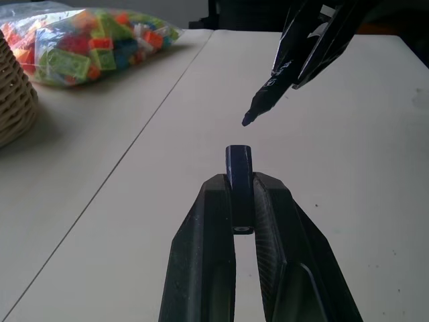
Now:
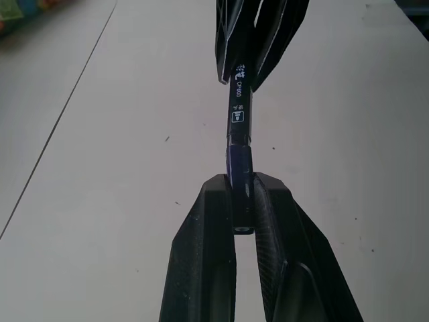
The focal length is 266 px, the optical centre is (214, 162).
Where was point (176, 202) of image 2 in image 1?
hidden
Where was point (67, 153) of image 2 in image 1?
[129, 179]
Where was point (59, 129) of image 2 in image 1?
[126, 158]
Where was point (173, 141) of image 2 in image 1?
hidden
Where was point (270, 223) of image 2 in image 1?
on the gripper
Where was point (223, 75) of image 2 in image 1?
moved
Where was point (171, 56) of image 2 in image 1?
[229, 112]
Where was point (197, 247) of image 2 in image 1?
on the gripper
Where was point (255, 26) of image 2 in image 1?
moved
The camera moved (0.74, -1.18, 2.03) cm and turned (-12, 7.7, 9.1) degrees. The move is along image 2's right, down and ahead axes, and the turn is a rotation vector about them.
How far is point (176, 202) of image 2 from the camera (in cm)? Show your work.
Match in image 1: hidden, so can't triangulate
Estimated depth ≈ 18.6 cm
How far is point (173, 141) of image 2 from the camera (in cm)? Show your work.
Match in image 1: hidden, so can't triangulate
Estimated depth ≈ 21.8 cm
